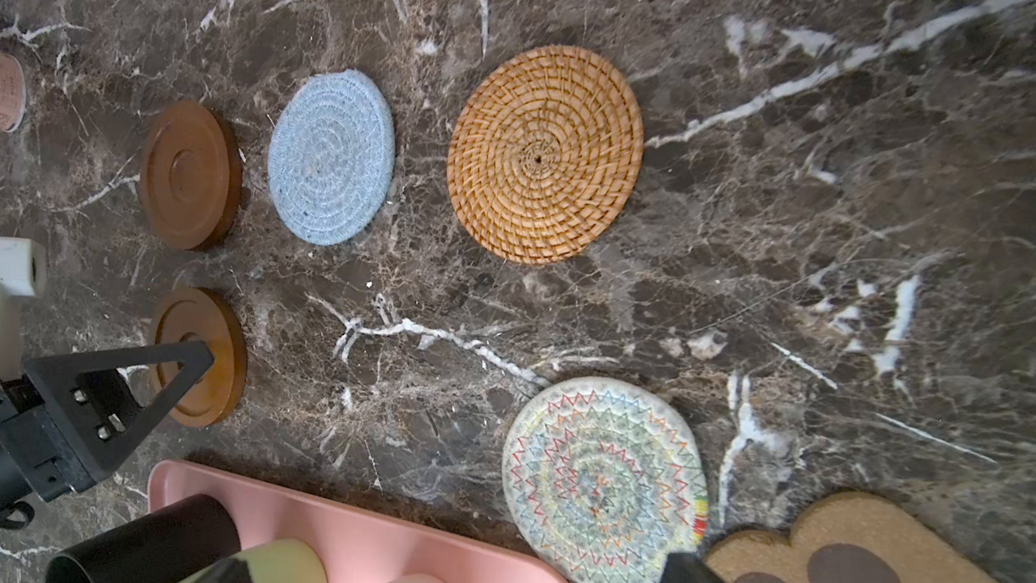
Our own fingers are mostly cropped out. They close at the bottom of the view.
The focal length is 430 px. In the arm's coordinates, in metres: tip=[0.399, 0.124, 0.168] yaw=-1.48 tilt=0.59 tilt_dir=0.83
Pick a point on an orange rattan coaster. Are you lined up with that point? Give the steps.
Orange rattan coaster: at (548, 136)
Where the gripper would land: (573, 427)
Gap right in the image ~ -0.015 m
Gap up in the image ~ 0.146 m
Image right, in the arm's axes = (cos(yaw), sin(yaw)) = (cos(-1.48), sin(-1.48)) = (0.091, -0.996)
Image up, in the arm's axes = (-sin(yaw), cos(yaw)) = (0.996, 0.091)
Move = gap right * image right + gap up * image up = -0.015 * (0.091, -0.996) + 0.146 * (0.996, 0.091) = (0.144, 0.028) m
Goal = tip + move = (0.399, 0.124) + (0.144, 0.028) = (0.543, 0.152) m
Distance to move = sqrt(0.144**2 + 0.028**2) = 0.147 m
Lined up (within 0.02 m)? 0.147 >= 0.02, so no
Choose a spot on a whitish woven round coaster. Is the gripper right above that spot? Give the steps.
Whitish woven round coaster: at (332, 138)
Where the gripper would land: (573, 427)
Gap right in the image ~ -0.160 m
Gap up in the image ~ 0.166 m
Image right, in the arm's axes = (cos(yaw), sin(yaw)) = (cos(-1.48), sin(-1.48)) = (0.091, -0.996)
Image up, in the arm's axes = (-sin(yaw), cos(yaw)) = (0.996, 0.091)
Move = gap right * image right + gap up * image up = -0.160 * (0.091, -0.996) + 0.166 * (0.996, 0.091) = (0.151, 0.174) m
Goal = tip + move = (0.399, 0.124) + (0.151, 0.174) = (0.550, 0.298) m
Distance to move = sqrt(0.151**2 + 0.174**2) = 0.230 m
Lined up (within 0.02 m)? 0.230 >= 0.02, so no
